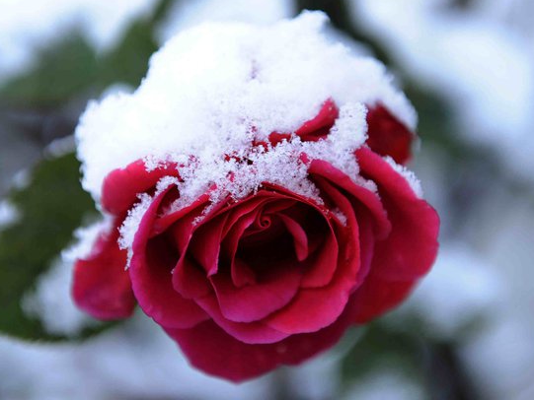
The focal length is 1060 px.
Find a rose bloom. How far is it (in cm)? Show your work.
Location: (265, 254)
Edges: (75, 299), (436, 216)
Size in the image = √((436 − 75)² + (299 − 216)²) = 370 px
Physical size ≈ 7.1 cm
Depth = focal length × physical size / size in the image = 1060 × 7.1 / 370 = 20.3 cm
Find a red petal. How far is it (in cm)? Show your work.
Location: (250, 357)
Edges: (185, 353), (337, 341)
Size in the image = √((337 − 185)² + (353 − 341)²) = 152 px
Physical size ≈ 3.1 cm
Depth = focal length × physical size / size in the image = 1060 × 3.1 / 152 = 21.6 cm
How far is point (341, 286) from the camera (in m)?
0.198
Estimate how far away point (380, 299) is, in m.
0.228
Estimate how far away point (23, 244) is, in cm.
25.7
